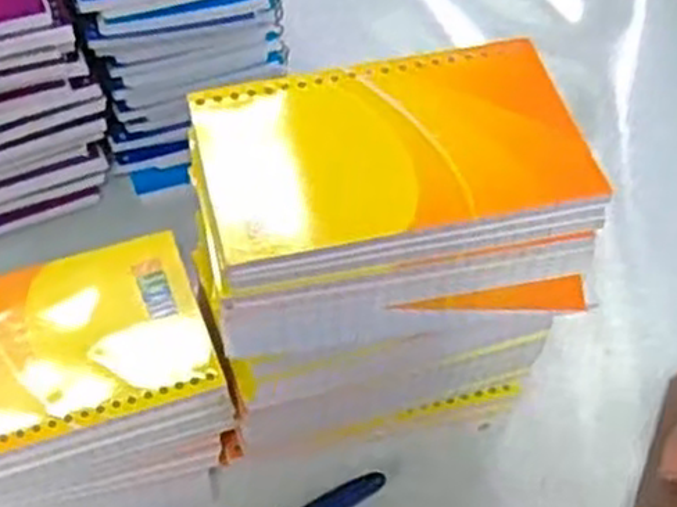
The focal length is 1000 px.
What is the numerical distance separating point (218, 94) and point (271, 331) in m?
0.089

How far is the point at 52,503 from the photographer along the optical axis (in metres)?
0.405

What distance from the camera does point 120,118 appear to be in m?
0.502

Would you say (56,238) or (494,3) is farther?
(494,3)

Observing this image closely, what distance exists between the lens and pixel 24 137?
48.0cm

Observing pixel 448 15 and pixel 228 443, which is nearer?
pixel 228 443

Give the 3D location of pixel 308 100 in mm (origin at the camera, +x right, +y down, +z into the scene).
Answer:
(-11, -55, 364)

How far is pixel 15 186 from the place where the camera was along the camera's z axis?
49.9 cm

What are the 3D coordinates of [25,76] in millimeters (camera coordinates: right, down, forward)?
(-146, -83, 455)

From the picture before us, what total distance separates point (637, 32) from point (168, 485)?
382 mm

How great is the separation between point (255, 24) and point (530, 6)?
0.694 ft

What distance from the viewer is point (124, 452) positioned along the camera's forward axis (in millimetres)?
398

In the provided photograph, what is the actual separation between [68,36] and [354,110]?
16.2cm

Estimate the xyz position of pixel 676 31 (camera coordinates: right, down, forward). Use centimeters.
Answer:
(19.0, -12.7, 60.8)

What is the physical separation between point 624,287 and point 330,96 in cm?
21.1

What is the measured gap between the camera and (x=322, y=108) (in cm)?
36.2

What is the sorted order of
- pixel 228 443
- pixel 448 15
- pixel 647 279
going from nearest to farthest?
pixel 228 443 < pixel 647 279 < pixel 448 15

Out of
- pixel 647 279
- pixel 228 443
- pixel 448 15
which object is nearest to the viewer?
pixel 228 443

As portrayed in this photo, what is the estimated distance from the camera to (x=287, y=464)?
1.383 feet

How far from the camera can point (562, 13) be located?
2.042 feet

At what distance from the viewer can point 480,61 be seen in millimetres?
385
